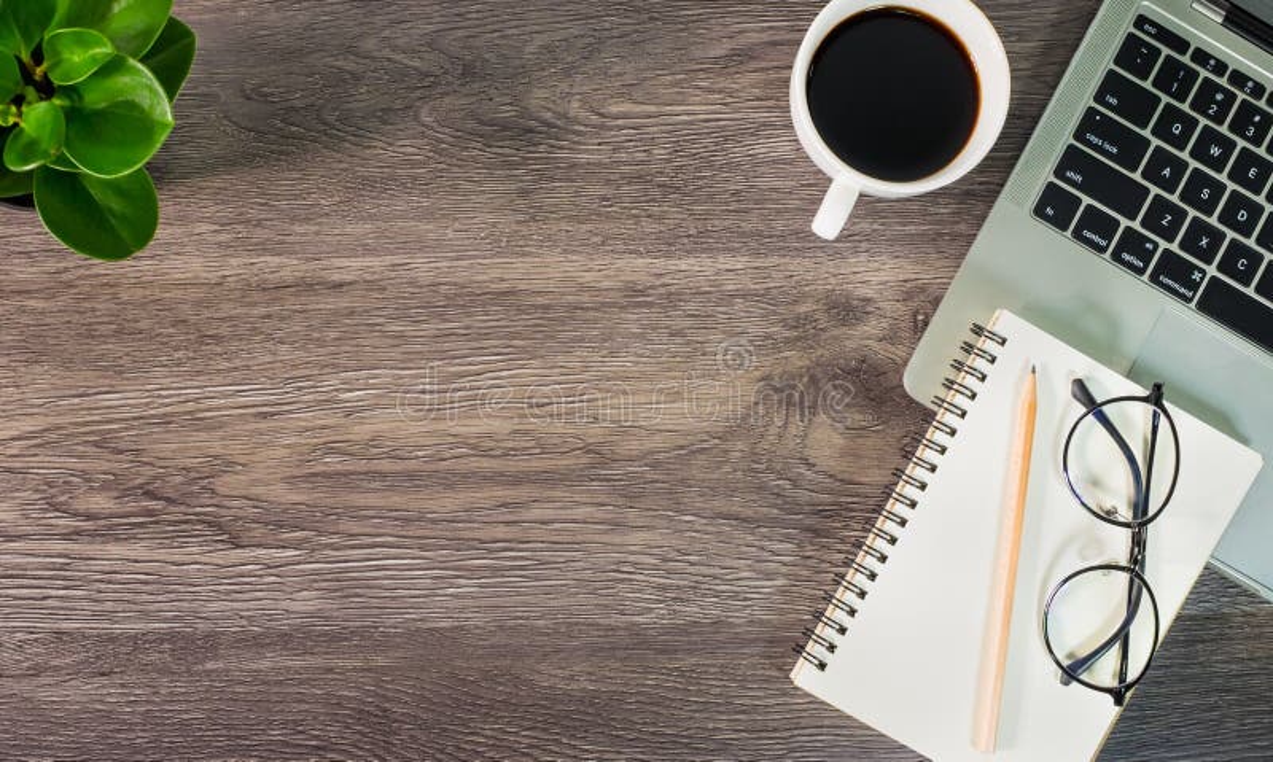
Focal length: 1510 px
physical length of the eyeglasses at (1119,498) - 130 millimetres
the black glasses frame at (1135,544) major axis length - 130 millimetres
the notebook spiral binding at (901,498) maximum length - 167 millimetres
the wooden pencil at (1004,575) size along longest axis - 168 millimetres
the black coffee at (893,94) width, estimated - 72 millimetres
